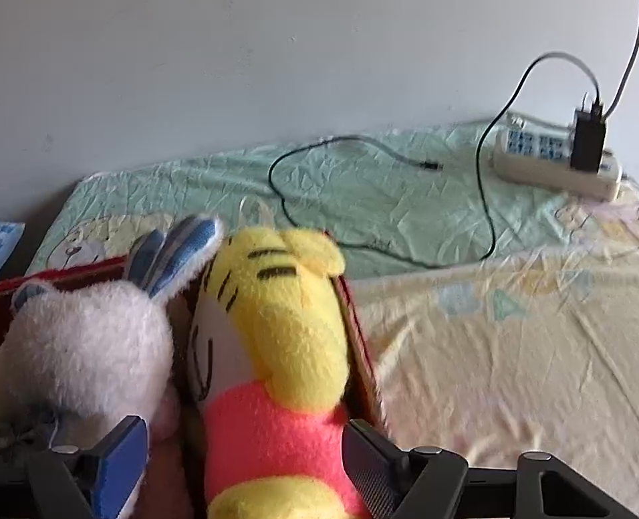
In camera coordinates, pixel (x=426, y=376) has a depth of 36.4 cm.
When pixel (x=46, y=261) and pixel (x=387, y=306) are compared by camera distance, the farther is pixel (x=46, y=261).
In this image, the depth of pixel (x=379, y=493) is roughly 10.3 cm.
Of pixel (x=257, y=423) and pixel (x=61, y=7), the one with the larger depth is pixel (x=61, y=7).
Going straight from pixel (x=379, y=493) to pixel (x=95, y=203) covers 61.0 cm.
